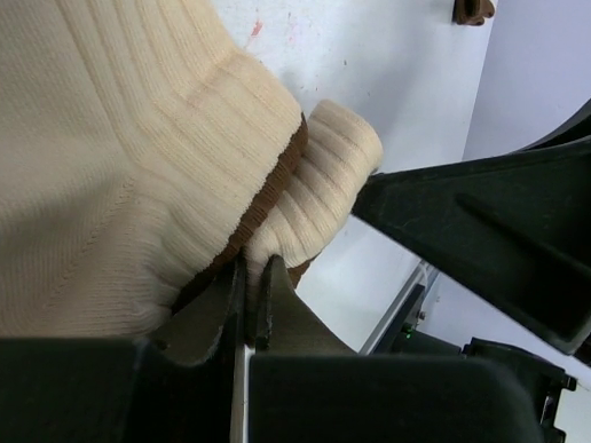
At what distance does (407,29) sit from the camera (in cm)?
26.3

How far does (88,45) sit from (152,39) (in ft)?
0.055

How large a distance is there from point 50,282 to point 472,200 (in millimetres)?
125

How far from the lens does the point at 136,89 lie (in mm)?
95

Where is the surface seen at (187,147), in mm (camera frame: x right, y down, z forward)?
(-26, -18, 106)

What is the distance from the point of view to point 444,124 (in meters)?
0.441

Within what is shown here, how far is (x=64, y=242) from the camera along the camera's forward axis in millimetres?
86

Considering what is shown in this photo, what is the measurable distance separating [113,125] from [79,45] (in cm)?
1.8

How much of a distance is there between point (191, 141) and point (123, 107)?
19 millimetres

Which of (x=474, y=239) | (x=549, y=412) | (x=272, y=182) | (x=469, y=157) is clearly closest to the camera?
(x=272, y=182)

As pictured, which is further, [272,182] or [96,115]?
[272,182]

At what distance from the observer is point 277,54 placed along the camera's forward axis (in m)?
0.152

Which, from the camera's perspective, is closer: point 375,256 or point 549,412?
point 375,256

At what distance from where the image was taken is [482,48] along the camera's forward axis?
516 mm

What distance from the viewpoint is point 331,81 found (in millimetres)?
195

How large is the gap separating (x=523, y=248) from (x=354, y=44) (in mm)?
116

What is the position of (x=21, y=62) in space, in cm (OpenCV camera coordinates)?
(-4.5, -2.6, 7.1)

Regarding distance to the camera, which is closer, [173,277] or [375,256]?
[173,277]

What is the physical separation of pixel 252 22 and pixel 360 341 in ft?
0.975

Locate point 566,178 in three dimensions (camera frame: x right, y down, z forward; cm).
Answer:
(8.6, -1.4, 14.5)

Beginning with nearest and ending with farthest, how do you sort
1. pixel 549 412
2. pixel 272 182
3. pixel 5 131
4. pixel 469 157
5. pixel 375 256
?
pixel 5 131 < pixel 272 182 < pixel 375 256 < pixel 549 412 < pixel 469 157

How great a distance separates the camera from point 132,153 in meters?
0.098

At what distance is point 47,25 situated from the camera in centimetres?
7.3
